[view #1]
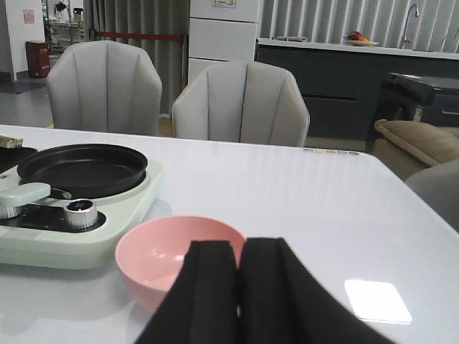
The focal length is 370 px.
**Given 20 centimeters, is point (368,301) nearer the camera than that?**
no

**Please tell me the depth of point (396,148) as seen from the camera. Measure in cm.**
That's 149.6 centimeters.

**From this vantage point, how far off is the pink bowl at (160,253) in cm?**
Close to 41.3 centimeters.

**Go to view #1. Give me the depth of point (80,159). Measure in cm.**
It's roughly 56.6 centimeters from the lens.

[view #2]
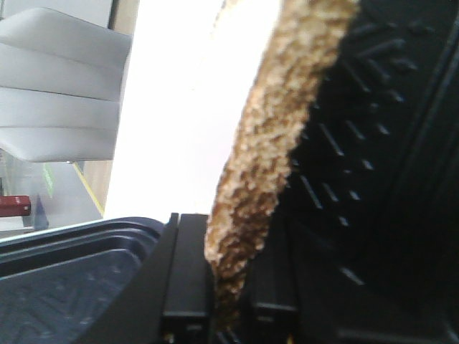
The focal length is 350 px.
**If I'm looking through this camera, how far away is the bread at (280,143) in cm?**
Looks like 7.5 centimeters.

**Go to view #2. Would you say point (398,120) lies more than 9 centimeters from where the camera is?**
yes

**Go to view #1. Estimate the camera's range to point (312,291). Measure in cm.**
Roughly 8.4 centimeters.

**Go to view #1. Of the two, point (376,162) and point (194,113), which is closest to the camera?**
Point (376,162) is nearer the lens.

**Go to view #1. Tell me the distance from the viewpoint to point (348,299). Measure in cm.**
Close to 41.0 centimeters.

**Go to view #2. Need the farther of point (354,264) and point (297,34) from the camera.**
Point (354,264), by depth.

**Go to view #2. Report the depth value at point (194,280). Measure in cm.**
It's 8.1 centimeters away.

